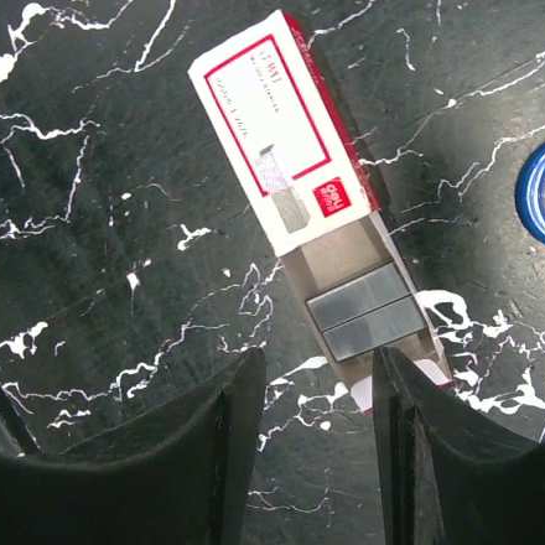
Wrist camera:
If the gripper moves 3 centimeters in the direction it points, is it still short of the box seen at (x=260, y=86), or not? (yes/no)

Yes.

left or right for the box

Left!

